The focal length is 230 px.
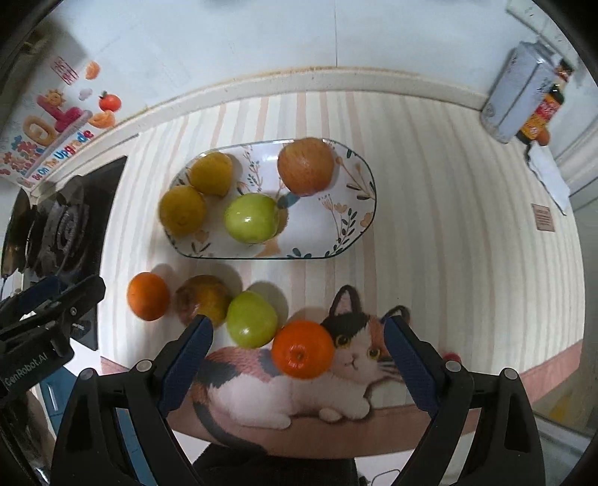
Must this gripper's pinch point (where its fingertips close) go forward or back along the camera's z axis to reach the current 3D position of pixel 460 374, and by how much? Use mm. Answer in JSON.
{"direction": "back", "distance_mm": 70}

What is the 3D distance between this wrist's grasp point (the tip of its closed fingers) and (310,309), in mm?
130

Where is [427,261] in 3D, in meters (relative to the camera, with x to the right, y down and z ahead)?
(0.157, 0.009, 0.250)

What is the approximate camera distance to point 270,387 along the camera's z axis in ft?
0.791

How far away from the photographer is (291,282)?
0.872 ft

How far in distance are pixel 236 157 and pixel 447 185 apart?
298 mm

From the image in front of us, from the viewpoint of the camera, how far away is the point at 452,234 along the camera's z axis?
0.825 ft

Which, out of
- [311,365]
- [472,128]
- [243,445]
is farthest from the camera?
[472,128]

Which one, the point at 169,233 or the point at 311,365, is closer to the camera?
the point at 311,365

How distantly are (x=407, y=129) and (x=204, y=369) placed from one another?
1.482ft

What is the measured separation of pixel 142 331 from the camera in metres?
0.276

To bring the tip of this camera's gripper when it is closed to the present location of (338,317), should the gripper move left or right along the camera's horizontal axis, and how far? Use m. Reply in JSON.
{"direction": "right", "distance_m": 0.044}

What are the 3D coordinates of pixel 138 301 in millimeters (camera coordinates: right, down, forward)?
(-198, 58, 234)

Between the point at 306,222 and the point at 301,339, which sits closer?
the point at 301,339

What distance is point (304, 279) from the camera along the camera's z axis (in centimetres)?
26.5

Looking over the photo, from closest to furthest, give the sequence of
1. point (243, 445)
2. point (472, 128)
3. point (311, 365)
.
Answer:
point (311, 365) → point (243, 445) → point (472, 128)

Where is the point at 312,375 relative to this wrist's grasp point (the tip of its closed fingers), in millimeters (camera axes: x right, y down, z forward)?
(13, 82, 75)

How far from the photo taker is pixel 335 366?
238 millimetres

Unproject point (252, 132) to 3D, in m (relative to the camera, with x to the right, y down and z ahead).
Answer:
(-0.072, -0.190, 0.322)

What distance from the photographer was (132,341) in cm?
27.5

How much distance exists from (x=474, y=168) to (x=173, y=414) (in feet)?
1.938

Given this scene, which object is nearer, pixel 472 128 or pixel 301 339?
pixel 301 339

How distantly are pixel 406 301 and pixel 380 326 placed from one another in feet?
0.140

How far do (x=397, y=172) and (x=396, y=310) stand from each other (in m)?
0.181

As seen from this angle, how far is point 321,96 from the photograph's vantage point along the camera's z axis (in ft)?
1.062

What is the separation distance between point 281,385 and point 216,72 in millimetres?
481

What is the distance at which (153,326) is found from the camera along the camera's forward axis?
27.6 cm
